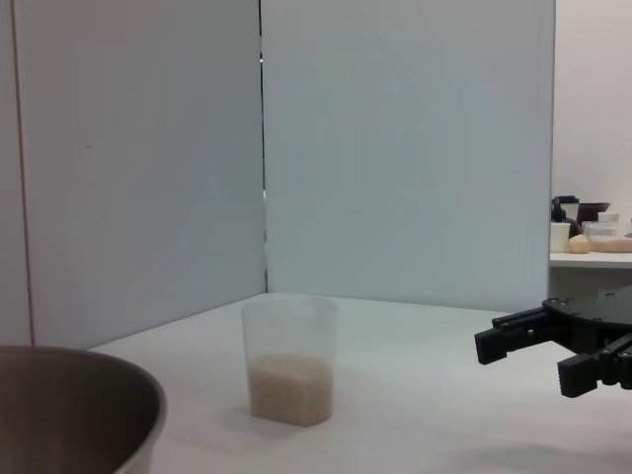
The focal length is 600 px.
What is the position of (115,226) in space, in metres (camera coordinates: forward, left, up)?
(0.642, 0.206, 0.014)

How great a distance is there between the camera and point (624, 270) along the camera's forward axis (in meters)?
1.641

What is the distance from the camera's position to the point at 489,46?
2.430 ft

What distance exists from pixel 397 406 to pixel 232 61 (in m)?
0.548

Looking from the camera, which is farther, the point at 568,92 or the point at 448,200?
the point at 568,92

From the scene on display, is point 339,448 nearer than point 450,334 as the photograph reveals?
Yes

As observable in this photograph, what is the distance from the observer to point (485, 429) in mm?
399

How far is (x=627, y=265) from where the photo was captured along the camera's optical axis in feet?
5.232

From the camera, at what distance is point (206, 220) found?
2.538 ft

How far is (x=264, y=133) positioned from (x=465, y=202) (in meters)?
0.310

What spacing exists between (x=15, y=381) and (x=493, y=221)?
599 millimetres

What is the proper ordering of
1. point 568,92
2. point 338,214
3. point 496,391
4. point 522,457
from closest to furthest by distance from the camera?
point 522,457
point 496,391
point 338,214
point 568,92

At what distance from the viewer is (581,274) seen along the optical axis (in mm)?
1697

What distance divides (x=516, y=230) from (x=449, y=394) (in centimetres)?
34.3

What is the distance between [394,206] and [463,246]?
0.345 feet

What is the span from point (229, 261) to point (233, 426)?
0.422 meters

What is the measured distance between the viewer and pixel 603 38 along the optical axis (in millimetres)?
2391

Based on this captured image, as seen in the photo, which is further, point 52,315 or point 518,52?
point 518,52

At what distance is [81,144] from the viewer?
0.601 m

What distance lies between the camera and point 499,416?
41.9 centimetres

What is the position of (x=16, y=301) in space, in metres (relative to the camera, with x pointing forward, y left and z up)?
(0.545, 0.263, -0.056)

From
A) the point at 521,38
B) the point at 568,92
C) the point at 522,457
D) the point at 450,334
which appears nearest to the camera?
the point at 522,457

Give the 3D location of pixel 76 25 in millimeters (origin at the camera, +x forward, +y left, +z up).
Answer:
(593, 227, 210)
